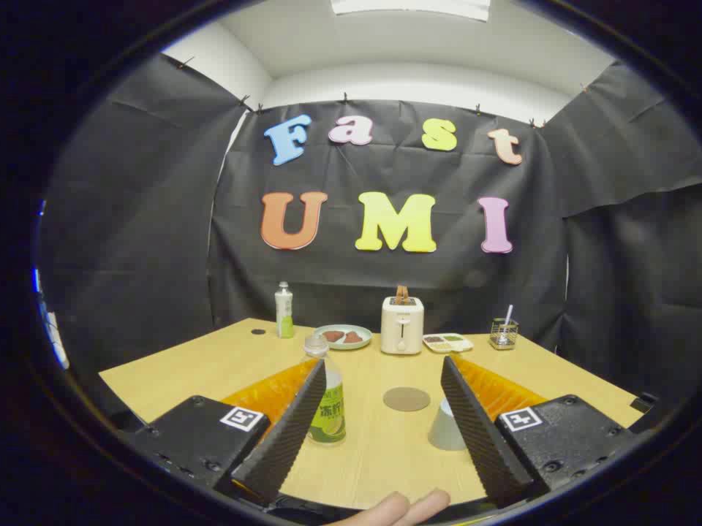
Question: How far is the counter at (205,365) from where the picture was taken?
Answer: 0.430m

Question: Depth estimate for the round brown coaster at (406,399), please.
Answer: 0.370m

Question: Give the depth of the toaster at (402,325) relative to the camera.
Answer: 0.617m

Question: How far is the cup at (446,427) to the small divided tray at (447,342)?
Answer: 0.495m

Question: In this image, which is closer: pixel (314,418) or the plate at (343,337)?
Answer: pixel (314,418)

